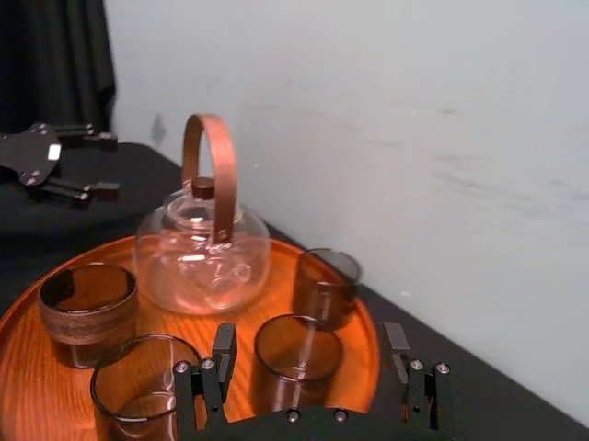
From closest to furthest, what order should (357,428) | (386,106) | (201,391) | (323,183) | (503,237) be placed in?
(357,428) < (201,391) < (503,237) < (386,106) < (323,183)

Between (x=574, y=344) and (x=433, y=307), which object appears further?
(x=433, y=307)

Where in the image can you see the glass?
(295, 354)

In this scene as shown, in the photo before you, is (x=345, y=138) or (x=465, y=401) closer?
(x=465, y=401)

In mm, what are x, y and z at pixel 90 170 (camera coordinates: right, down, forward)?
(-379, -103, 663)

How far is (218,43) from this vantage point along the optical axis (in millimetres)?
585

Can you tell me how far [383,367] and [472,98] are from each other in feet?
0.859

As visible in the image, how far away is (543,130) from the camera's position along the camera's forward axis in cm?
29.4

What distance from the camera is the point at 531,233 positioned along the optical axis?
1.038 ft

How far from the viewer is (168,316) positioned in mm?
354

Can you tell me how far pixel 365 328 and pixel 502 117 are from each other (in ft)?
0.765

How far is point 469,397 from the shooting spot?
0.319 m

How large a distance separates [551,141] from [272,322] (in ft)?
0.880

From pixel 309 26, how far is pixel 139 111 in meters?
0.560

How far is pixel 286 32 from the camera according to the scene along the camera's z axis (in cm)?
47.8

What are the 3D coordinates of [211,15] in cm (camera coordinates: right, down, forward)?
(-13.9, -34.5, 58.6)

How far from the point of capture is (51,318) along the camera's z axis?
260 millimetres

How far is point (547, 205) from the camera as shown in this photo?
30.3 cm
